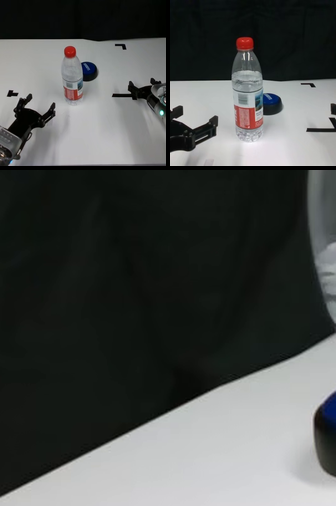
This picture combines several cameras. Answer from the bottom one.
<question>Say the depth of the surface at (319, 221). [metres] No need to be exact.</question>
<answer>0.27 m.</answer>
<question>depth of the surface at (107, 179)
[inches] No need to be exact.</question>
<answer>24 in.</answer>
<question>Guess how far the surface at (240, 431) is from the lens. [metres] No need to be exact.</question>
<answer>0.55 m.</answer>
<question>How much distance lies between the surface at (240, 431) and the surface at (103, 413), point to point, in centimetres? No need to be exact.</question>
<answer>14 cm.</answer>
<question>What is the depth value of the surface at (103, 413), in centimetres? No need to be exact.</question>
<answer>63 cm.</answer>
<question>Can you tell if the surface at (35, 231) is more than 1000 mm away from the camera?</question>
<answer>No.</answer>
